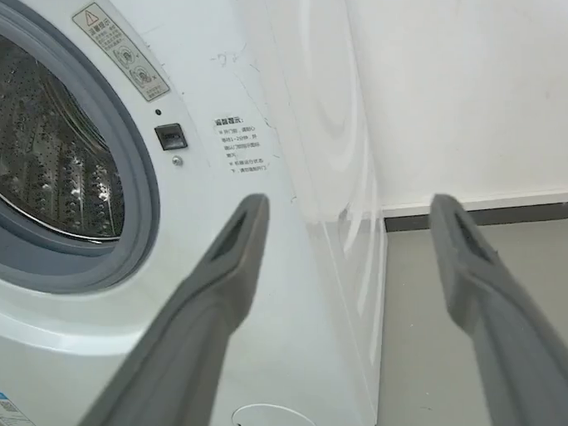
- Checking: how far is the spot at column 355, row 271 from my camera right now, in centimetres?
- 54.0 centimetres
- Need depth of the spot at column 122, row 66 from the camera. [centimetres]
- 33.0 centimetres
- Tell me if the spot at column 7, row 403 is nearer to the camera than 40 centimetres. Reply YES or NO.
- NO
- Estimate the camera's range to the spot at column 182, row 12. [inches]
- 10.7 inches
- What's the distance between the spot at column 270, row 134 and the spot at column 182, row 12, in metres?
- 0.101 metres
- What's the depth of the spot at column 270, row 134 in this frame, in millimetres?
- 307 millimetres
